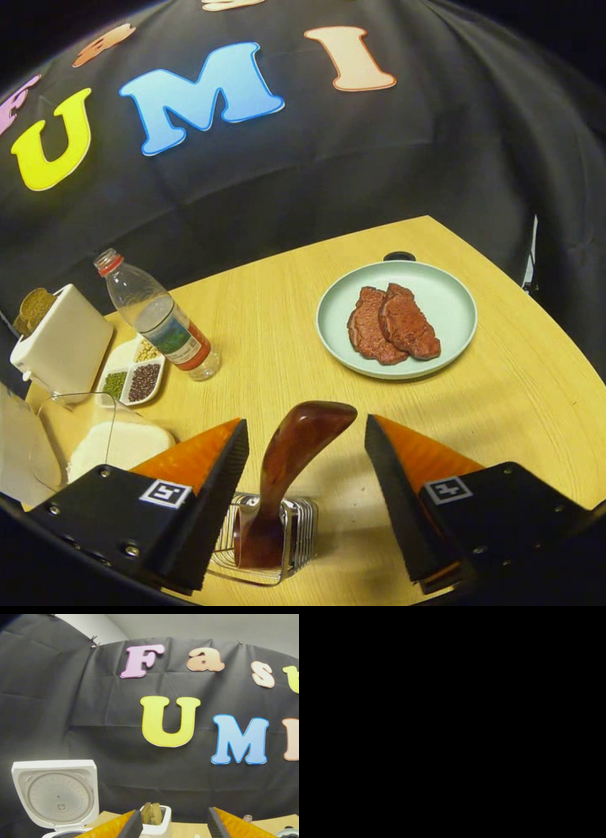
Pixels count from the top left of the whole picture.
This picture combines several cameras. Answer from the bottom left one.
Measured from the camera, the surface at <44, 732> is 0.787 metres away.
The distance from the camera to the surface at <70, 746> comes out to 0.954 metres.
The surface at <132, 776> and the surface at <70, 746> sit about 0.500 metres from each other.
The camera sees the surface at <175, 835> at a depth of 0.535 metres.
The surface at <132, 776> appears at a camera distance of 0.852 metres.
Taking depth into account, the surface at <289, 775> and the surface at <175, 835> are 0.807 metres apart.
The surface at <234, 726> is at a depth of 0.763 metres.
In the real scene, the surface at <260, 815> and the surface at <234, 726> are separated by 0.687 metres, point to point.
